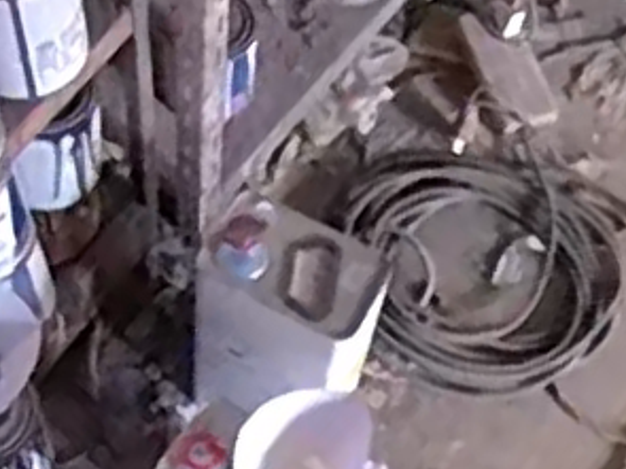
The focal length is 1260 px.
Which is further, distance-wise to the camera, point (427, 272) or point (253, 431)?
point (427, 272)

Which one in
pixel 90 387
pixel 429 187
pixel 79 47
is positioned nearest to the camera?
pixel 79 47

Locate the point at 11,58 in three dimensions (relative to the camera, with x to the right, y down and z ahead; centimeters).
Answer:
(-25.5, -14.9, 106.0)

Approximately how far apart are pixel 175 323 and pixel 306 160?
0.287 metres

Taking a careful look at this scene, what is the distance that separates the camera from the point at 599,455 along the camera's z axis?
4.878ft

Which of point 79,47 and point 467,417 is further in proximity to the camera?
point 467,417

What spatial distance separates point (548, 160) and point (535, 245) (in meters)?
0.121

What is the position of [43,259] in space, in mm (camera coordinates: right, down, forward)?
(-294, 28, 1365)

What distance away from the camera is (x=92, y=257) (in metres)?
1.458

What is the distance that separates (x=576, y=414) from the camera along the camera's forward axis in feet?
4.956

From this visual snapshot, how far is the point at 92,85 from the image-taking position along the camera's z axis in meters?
1.208

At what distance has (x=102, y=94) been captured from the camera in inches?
48.32

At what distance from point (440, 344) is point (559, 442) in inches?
7.06

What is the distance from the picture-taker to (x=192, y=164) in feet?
4.630

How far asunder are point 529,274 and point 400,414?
0.872 feet

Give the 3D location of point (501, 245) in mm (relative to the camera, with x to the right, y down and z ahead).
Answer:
(239, 14, 1631)

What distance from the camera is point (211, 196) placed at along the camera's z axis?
59.94 inches

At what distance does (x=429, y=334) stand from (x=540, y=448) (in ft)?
0.617

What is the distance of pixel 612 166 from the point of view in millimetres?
1691

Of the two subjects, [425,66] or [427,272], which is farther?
[425,66]

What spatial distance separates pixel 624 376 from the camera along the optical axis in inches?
60.88

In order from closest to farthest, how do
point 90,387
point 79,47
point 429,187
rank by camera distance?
point 79,47 < point 90,387 < point 429,187

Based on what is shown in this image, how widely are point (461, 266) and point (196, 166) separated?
1.267 feet
